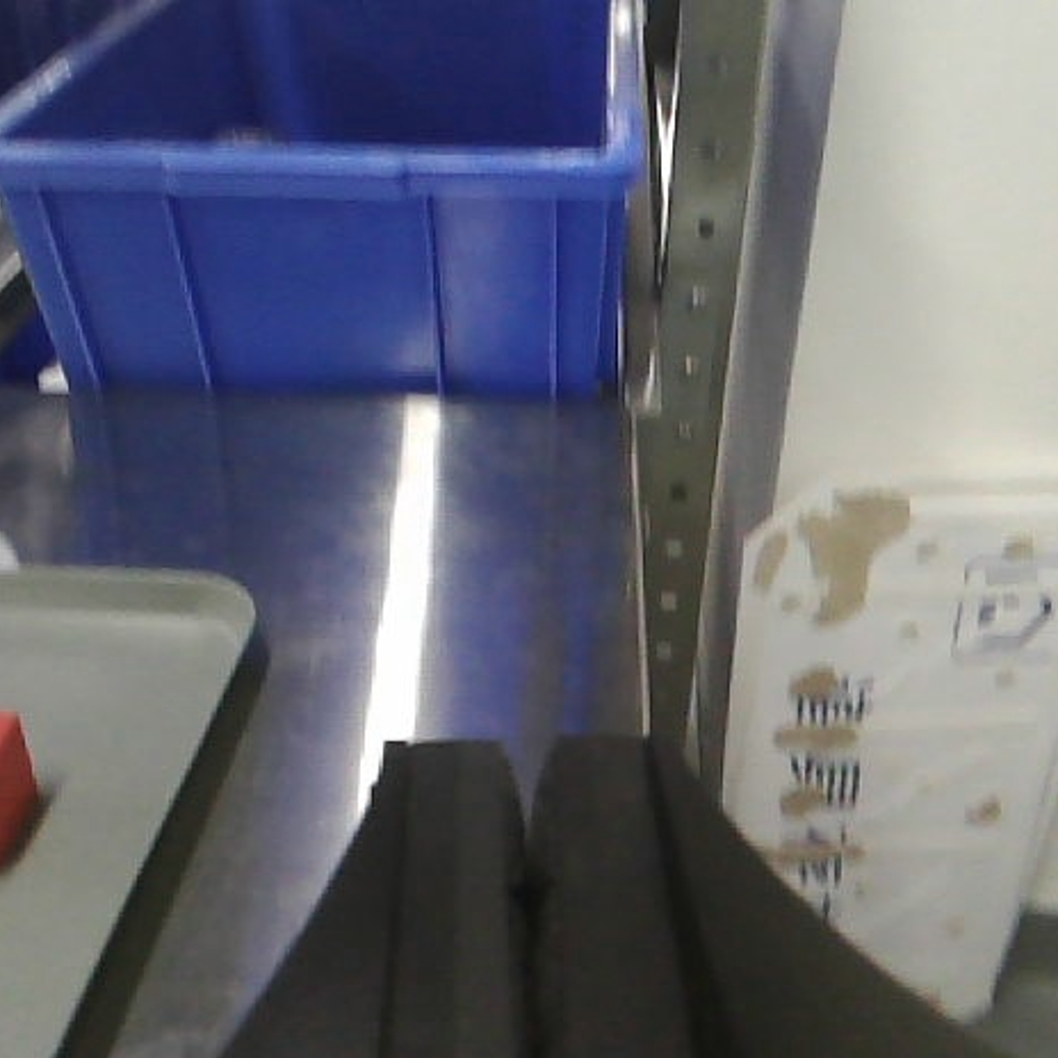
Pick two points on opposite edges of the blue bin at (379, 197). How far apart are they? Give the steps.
True size ~ 31.7 cm
Endpoints: (3, 197), (625, 197)
Size in pixels = 625 - 3 = 622 px
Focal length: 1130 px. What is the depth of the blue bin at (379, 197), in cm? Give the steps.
Distance from the camera = focal length * true size / size in pixels = 1130 * 31.7 / 622 = 57.6 cm
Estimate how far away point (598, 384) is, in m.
0.64
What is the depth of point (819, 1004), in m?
0.07
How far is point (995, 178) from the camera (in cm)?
75.1
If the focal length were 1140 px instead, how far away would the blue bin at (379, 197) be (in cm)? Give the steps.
Distance from the camera = focal length * true size / size in pixels = 1140 * 31.7 / 622 = 58.1 cm
